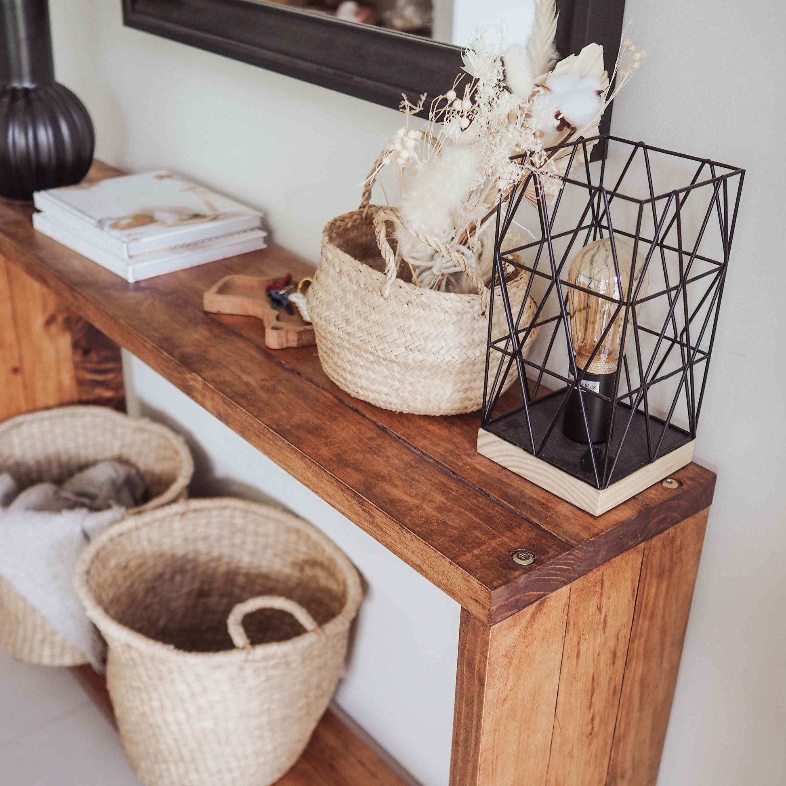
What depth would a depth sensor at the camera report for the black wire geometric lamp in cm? 92.1 cm
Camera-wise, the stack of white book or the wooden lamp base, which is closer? the wooden lamp base
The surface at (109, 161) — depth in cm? 166.3 cm
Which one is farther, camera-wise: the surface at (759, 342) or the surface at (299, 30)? the surface at (299, 30)
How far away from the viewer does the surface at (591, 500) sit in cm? 94.4 cm
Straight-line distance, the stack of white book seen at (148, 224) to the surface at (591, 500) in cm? 59.0 cm
